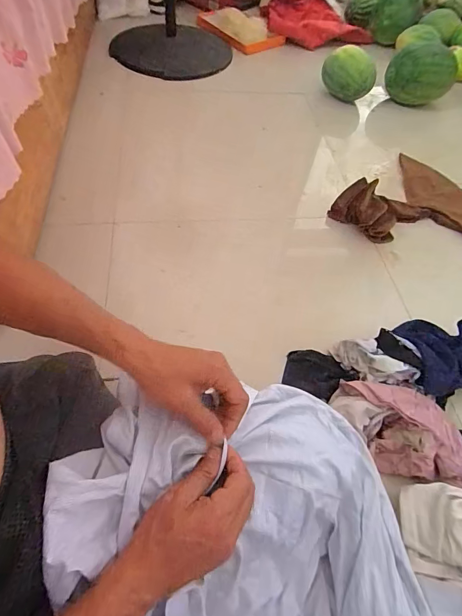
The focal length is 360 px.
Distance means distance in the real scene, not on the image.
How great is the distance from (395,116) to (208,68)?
2.244ft

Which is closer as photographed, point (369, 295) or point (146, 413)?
point (146, 413)

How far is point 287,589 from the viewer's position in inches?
17.29

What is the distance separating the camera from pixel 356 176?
0.973 metres

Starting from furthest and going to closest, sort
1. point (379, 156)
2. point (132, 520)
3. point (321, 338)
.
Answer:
point (379, 156), point (321, 338), point (132, 520)

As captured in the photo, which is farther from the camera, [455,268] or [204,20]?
[204,20]

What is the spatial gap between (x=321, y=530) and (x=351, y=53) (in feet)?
4.071

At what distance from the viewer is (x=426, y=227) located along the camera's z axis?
0.868m

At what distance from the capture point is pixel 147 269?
824 millimetres

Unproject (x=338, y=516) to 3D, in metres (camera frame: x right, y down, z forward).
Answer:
(0.132, 0.253, 0.464)

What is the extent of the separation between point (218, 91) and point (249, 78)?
0.141 meters

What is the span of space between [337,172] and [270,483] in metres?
0.840

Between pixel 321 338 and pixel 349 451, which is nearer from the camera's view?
pixel 349 451

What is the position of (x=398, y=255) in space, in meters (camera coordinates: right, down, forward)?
(0.387, -0.124, 0.821)

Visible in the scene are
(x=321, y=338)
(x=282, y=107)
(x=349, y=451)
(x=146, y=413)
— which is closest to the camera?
(x=146, y=413)

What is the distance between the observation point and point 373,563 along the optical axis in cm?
44.8

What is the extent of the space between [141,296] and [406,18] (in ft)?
4.982

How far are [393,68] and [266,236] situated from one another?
0.809 m

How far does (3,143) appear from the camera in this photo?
46.5 centimetres

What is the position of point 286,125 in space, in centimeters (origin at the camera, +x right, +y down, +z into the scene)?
(18.3, -60.1, 111.9)

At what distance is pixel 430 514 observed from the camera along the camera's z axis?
492 mm

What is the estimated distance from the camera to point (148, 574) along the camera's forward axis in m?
0.315

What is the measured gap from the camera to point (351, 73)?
1.057m
